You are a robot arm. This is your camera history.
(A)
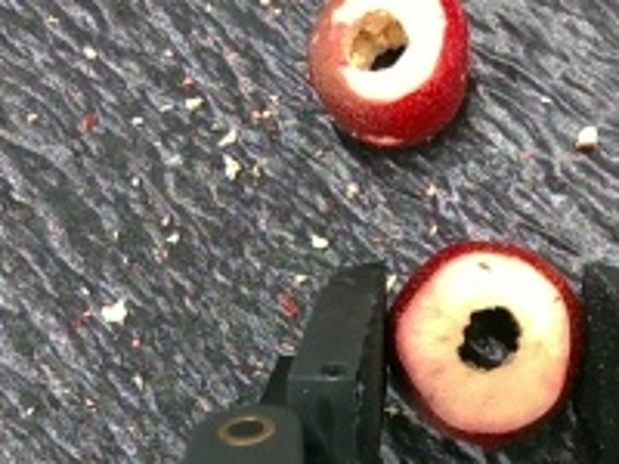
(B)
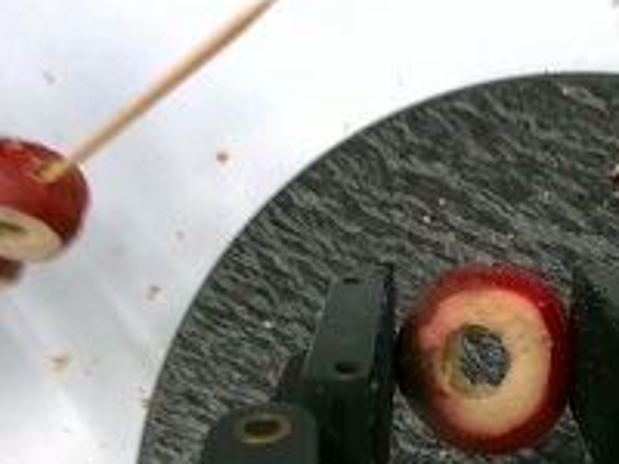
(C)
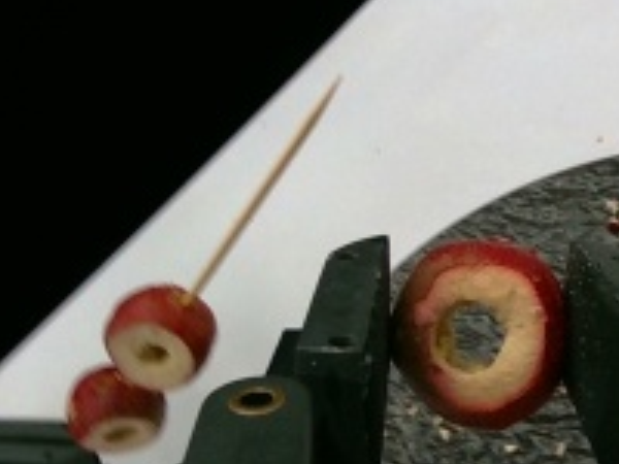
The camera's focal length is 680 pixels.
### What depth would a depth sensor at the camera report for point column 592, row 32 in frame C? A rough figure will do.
roughly 33cm

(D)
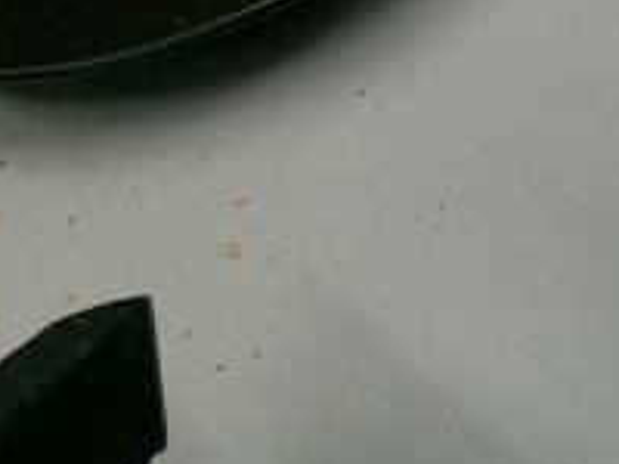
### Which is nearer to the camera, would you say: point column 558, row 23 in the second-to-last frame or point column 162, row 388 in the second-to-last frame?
point column 162, row 388 in the second-to-last frame

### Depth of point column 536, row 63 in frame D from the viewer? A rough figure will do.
roughly 15cm

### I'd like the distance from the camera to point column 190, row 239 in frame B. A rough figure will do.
roughly 25cm

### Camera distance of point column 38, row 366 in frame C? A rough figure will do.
roughly 47cm

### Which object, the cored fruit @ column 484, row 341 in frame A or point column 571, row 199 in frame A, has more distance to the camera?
point column 571, row 199 in frame A

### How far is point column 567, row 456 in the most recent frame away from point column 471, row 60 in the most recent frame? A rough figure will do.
roughly 10cm

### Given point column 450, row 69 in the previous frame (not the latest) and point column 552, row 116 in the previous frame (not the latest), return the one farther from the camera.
point column 450, row 69 in the previous frame (not the latest)

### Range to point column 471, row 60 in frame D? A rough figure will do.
roughly 16cm

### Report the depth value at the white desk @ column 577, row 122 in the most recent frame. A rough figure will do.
roughly 14cm

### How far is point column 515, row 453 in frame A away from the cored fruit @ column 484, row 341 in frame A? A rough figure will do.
roughly 3cm

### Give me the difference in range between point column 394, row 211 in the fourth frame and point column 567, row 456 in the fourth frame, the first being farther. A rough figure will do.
roughly 4cm

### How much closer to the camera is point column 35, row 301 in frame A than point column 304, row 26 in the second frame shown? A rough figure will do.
12cm

